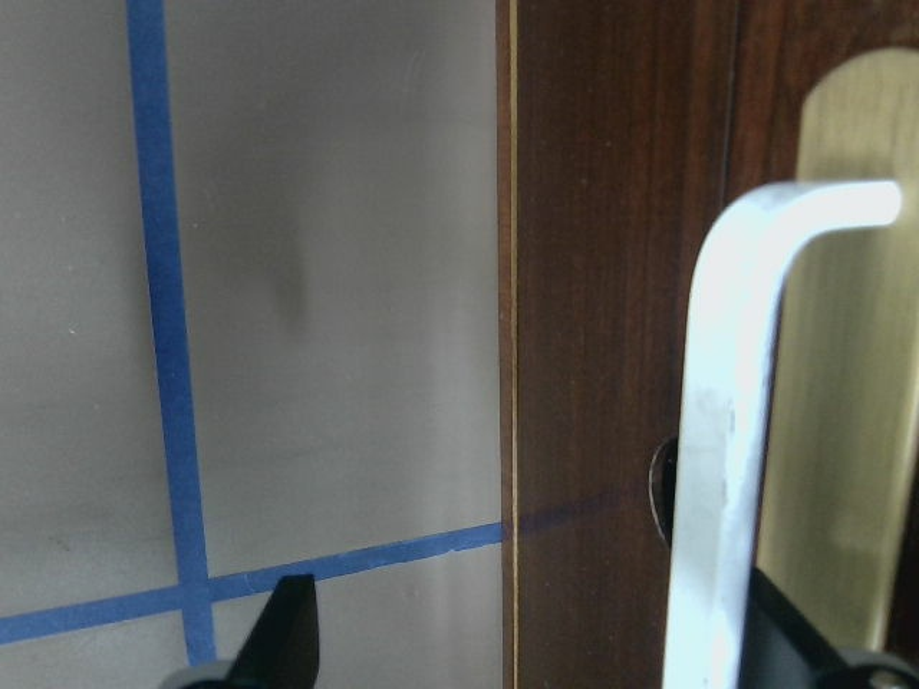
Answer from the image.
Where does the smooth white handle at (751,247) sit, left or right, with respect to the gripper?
right
